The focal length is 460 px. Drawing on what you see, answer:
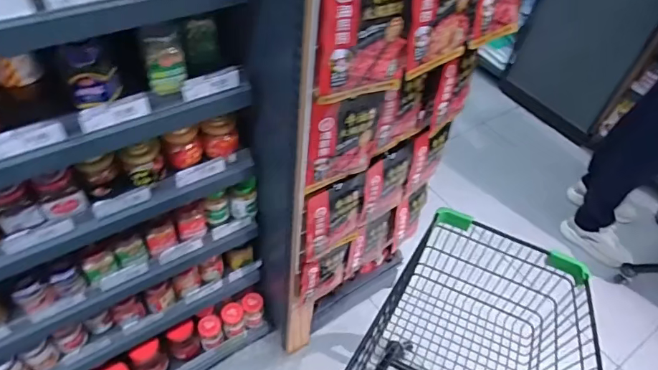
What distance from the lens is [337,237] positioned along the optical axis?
1074 millimetres

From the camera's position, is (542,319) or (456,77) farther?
(542,319)

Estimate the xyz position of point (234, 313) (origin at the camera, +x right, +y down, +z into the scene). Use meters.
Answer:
(-0.278, 0.380, 1.348)

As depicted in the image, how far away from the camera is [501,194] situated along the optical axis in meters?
2.251

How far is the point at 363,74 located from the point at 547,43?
1.826 meters

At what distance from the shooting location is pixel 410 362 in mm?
1116

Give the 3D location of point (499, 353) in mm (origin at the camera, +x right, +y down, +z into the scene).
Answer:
(418, 413, 1122)

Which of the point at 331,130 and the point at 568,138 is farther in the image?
the point at 568,138

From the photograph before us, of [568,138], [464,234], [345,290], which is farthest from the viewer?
[568,138]

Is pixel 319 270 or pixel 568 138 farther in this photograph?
pixel 568 138

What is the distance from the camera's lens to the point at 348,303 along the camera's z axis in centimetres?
157.2

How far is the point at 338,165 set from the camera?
0.893m

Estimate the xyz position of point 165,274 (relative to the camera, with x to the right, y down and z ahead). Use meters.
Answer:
(-0.386, 0.212, 1.077)

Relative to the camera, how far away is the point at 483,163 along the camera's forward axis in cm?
230.2

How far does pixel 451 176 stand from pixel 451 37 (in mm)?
1614

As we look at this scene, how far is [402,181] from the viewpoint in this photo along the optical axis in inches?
44.74

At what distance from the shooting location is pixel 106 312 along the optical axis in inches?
42.61

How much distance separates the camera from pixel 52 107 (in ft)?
2.470

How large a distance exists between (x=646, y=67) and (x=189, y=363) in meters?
2.049

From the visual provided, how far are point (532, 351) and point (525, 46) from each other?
65.54 inches

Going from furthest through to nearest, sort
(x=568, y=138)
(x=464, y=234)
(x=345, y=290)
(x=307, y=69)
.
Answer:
(x=568, y=138) → (x=345, y=290) → (x=464, y=234) → (x=307, y=69)

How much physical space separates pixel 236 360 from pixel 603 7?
200.9 centimetres

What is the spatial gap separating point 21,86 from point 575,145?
7.247 feet
